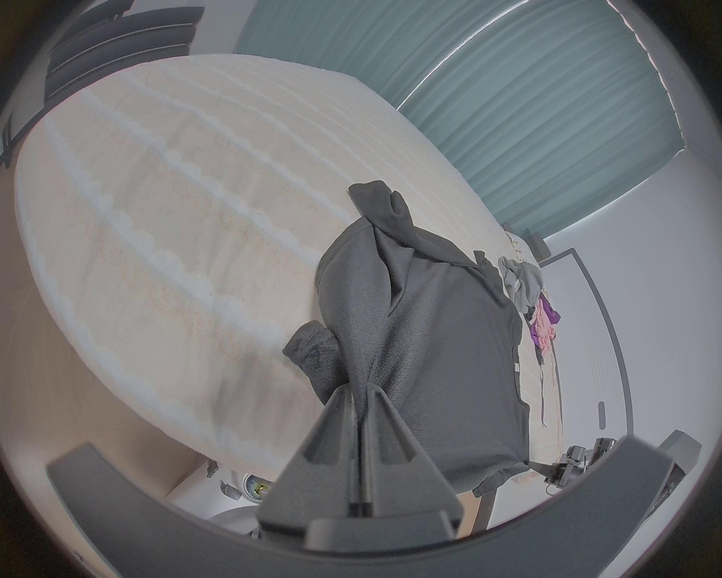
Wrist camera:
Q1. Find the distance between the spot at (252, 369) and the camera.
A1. ~11.1 cm.

